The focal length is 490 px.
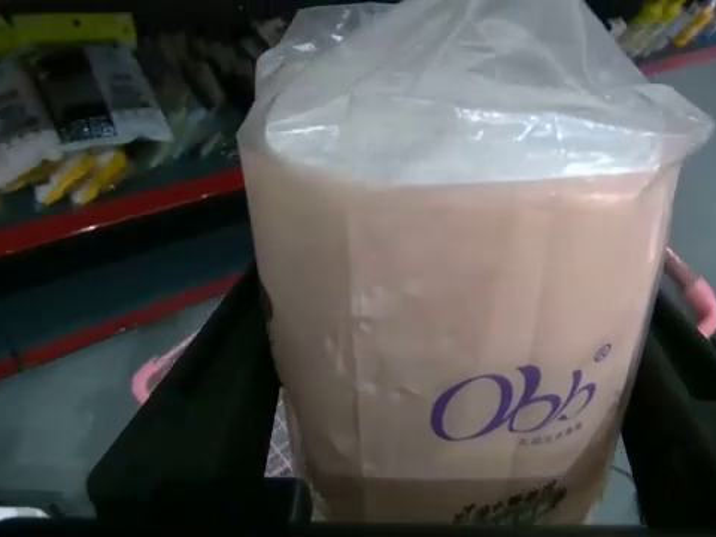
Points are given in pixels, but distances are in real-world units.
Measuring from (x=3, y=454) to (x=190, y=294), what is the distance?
1.531 ft

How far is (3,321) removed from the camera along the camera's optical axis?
1.064 m

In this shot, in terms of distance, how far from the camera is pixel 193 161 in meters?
0.853

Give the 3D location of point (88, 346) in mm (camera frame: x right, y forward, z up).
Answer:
(-610, 1163, -179)

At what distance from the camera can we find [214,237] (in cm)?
124.4

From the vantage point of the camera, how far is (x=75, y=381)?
113.0 cm

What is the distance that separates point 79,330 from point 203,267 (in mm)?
285

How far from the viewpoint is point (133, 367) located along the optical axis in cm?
117.1

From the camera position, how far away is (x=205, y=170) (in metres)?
0.865

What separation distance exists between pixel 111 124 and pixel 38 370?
0.659m

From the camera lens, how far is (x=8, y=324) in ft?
3.497

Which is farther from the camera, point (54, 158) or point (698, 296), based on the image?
point (54, 158)

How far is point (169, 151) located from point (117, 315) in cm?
49.4

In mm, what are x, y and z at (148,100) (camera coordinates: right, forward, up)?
(-319, 776, 256)

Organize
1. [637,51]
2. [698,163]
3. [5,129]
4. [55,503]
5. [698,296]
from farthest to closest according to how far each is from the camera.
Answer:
[698,163], [637,51], [55,503], [5,129], [698,296]

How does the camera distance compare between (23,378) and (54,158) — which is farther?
(23,378)

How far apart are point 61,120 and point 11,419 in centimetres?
68.8

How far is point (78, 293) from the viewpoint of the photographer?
44.11 inches

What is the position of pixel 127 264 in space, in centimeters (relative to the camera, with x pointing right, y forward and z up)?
(-52.6, 116.6, 0.7)

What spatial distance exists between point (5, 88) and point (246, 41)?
41.0 cm

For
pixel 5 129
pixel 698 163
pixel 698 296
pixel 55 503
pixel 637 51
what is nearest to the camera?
pixel 698 296

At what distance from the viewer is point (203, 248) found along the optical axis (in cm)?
123.0

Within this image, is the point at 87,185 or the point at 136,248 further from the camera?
the point at 136,248
